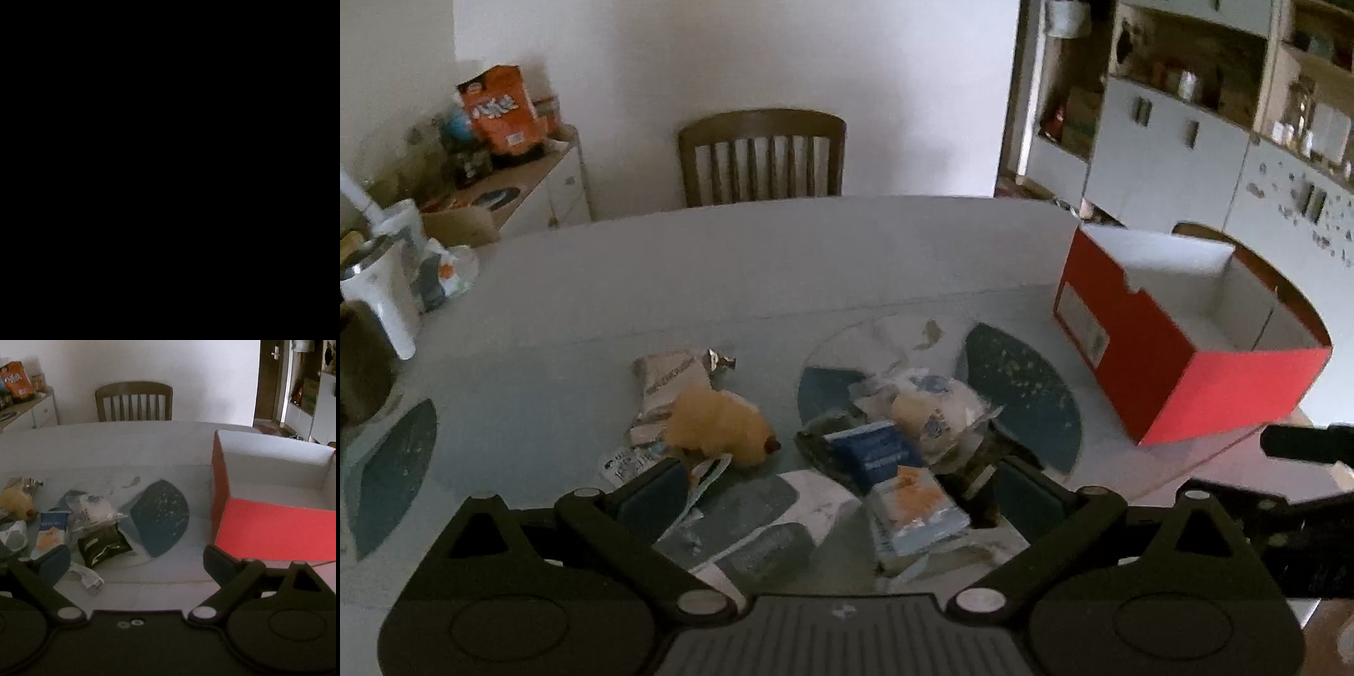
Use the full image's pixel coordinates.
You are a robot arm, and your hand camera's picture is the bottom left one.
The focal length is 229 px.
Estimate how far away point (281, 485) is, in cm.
43.2
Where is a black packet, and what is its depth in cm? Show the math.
Position in the image: (104, 545)
Opposite edges: (81, 554), (123, 535)
Size in the image = sqrt((123 - 81)**2 + (554 - 535)**2) = 46 px
Actual size ~ 6.7 cm
Distance = focal length * actual size / size in the image = 229 * 6.7 / 46 = 33.4 cm
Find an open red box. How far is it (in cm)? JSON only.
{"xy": [293, 530], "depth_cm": 24.6}
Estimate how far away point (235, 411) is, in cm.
131.4
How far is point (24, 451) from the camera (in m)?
0.64
